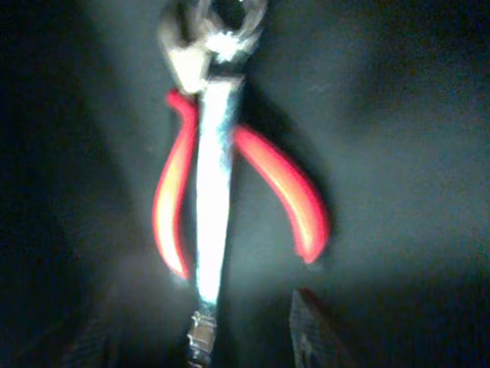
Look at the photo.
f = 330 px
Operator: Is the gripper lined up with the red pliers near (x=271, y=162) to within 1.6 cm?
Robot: No.
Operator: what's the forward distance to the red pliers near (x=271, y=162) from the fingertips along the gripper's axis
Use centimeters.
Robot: 4.8 cm.
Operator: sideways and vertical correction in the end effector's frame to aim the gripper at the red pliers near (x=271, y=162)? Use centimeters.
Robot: 2.5 cm right and 2.5 cm up.
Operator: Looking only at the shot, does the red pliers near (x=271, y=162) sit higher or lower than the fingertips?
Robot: Higher.
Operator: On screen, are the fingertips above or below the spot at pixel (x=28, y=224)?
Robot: Below.
